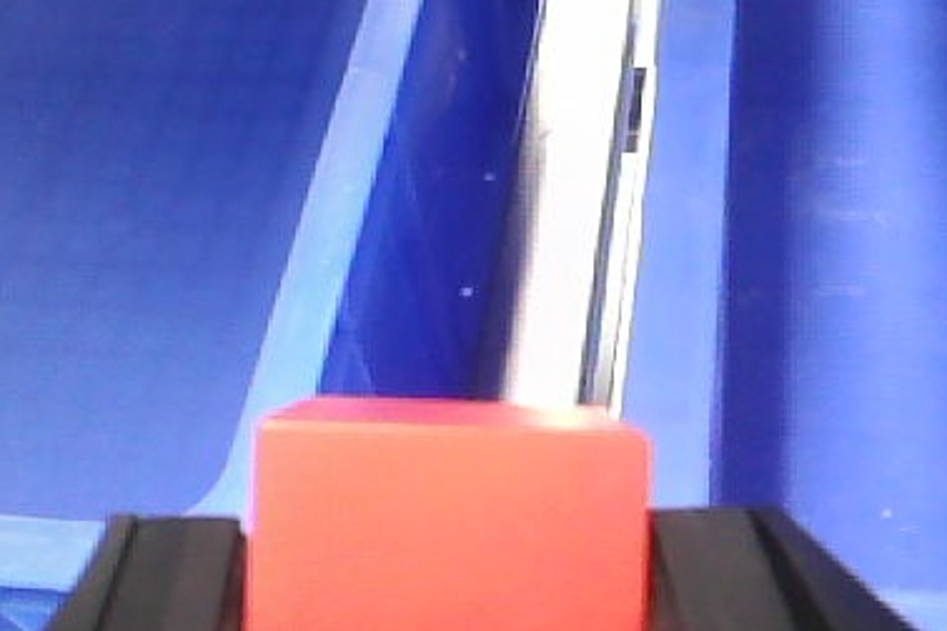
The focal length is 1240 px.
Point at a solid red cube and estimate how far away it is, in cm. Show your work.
Pixel: (444, 614)
Opposite edges: (243, 607), (644, 621)
Span in the image = sqrt((644 - 243)^2 + (621 - 607)^2) = 401 px
True span: about 3.2 cm
Depth = focal length * true span / span in the image = 1240 * 3.2 / 401 = 9.9 cm
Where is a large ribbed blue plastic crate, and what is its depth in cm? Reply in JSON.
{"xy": [63, 201], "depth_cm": 53.2}
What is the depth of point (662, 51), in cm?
30.7
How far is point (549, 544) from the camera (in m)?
0.099
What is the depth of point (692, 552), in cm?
10.1
